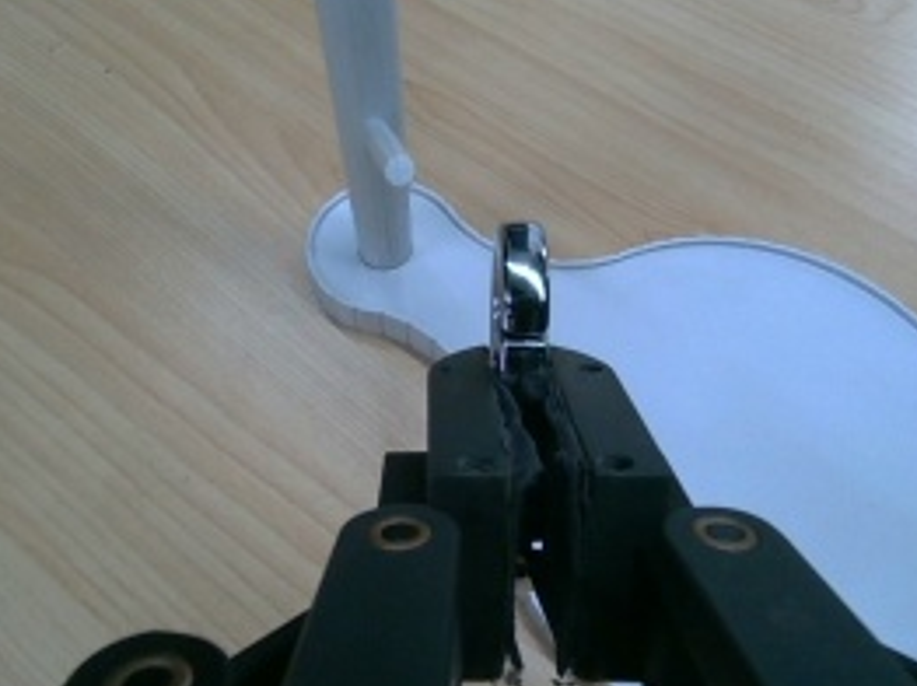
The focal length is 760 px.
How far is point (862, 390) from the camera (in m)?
0.255
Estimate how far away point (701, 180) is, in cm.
30.8
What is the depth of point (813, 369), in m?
0.258
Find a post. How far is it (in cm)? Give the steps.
Pixel: (355, 92)
Endpoints: (335, 109), (401, 103)
Size in pixels = √((401 − 335)² + (109 − 103)²) = 66 px
True size ≈ 1.8 cm
Distance from the camera = focal length × true size ÷ size in pixels = 760 × 1.8 ÷ 66 = 20.7 cm
